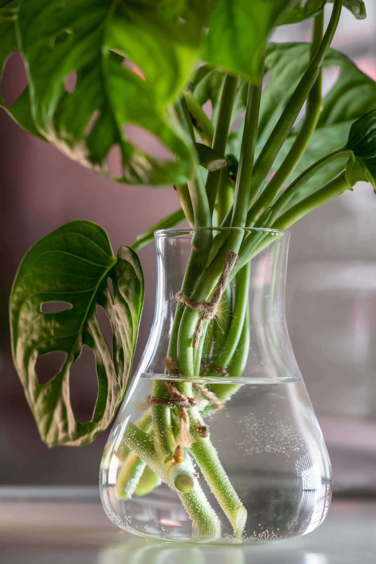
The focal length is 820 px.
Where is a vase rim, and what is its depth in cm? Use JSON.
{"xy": [193, 230], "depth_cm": 39.4}
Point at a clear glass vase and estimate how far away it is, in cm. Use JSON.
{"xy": [219, 413], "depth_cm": 39.1}
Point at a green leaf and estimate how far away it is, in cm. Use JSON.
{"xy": [75, 326], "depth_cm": 45.9}
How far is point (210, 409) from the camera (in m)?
0.390
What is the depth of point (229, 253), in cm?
38.3
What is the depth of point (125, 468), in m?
0.401
